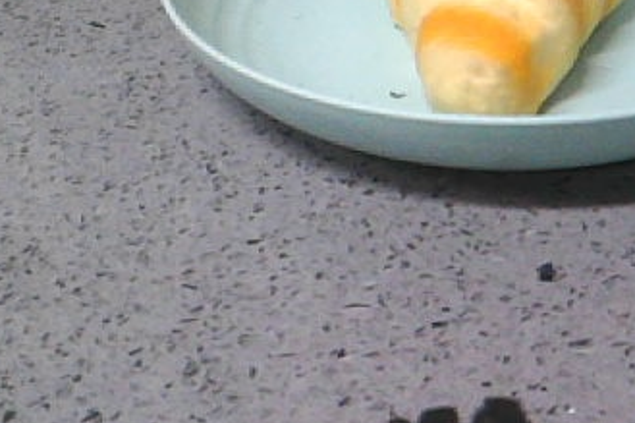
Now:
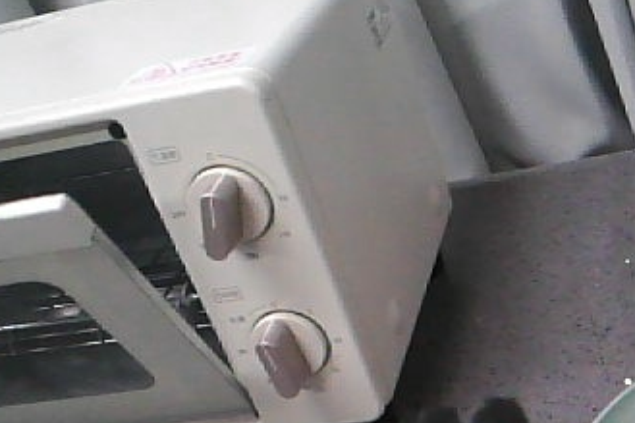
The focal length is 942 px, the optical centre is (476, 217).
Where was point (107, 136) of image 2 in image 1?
out of view
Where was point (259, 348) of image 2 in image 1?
out of view
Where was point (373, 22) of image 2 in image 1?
out of view
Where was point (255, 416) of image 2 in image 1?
out of view
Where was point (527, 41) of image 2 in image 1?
out of view
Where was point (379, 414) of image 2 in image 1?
out of view
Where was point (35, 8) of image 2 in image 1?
out of view
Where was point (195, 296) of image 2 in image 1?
out of view
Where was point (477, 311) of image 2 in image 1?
out of view
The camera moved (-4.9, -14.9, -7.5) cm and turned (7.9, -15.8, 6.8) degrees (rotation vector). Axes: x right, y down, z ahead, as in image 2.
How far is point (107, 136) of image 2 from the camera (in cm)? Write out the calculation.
Match in image 1: out of view, so can't triangulate
Estimated depth ≈ 39.4 cm
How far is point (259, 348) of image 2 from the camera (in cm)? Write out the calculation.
Match in image 1: out of view, so can't triangulate
Estimated depth ≈ 41.3 cm
